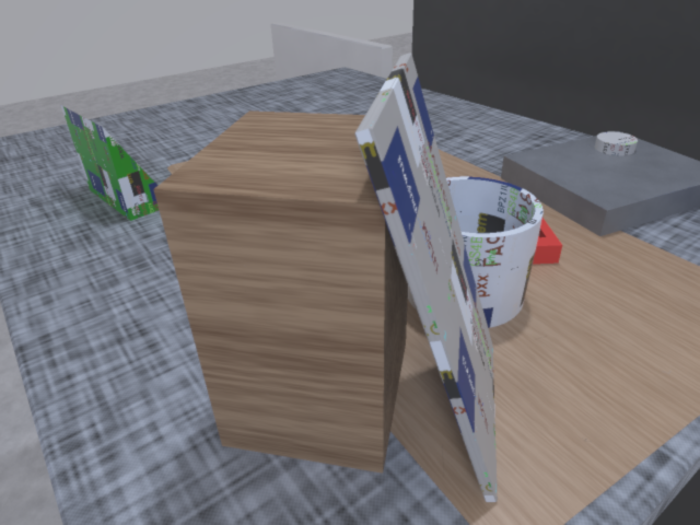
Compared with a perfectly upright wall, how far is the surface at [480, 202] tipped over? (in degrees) 0°
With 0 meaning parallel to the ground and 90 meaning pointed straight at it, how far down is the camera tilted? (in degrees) 33°
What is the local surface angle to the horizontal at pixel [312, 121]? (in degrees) 0°
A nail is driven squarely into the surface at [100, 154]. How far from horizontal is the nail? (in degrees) 0°
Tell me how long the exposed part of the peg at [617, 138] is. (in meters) 0.010 metres
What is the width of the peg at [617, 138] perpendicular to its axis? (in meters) 0.034 metres
